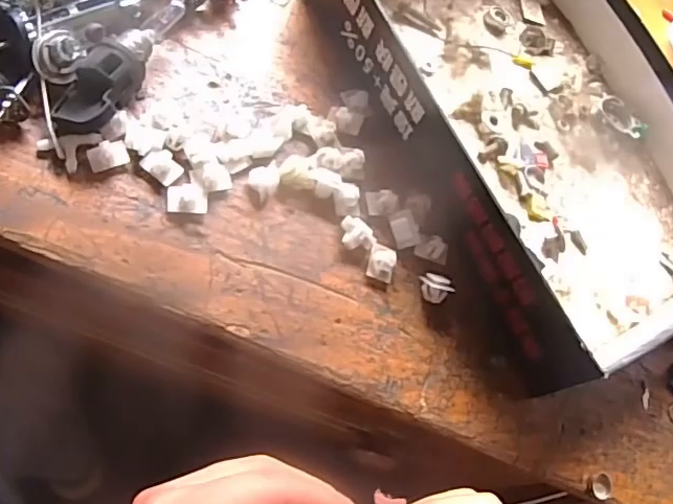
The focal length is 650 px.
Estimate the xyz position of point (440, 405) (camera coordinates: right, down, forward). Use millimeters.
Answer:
(56, 81, 336)

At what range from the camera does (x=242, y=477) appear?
0.228 m

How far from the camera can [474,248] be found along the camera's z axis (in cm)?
35.6

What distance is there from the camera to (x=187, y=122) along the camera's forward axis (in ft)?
1.128

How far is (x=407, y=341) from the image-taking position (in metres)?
0.342

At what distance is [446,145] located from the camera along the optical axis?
340mm

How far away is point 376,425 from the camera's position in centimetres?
41.4

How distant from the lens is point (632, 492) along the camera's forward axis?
366 mm

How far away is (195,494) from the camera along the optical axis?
21.7 centimetres

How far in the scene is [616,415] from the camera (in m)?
0.381
